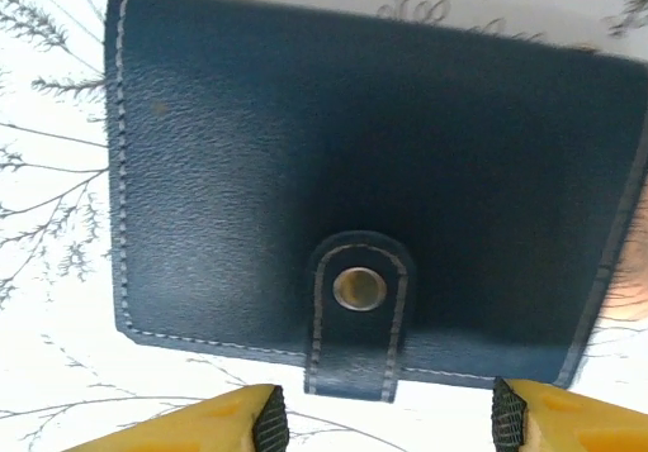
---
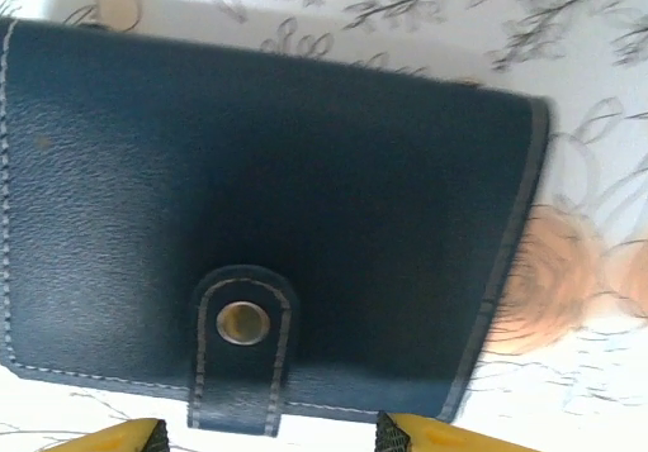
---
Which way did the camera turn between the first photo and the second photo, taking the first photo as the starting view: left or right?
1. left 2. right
2
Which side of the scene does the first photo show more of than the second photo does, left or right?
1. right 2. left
2
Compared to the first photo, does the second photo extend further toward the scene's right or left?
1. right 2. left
1
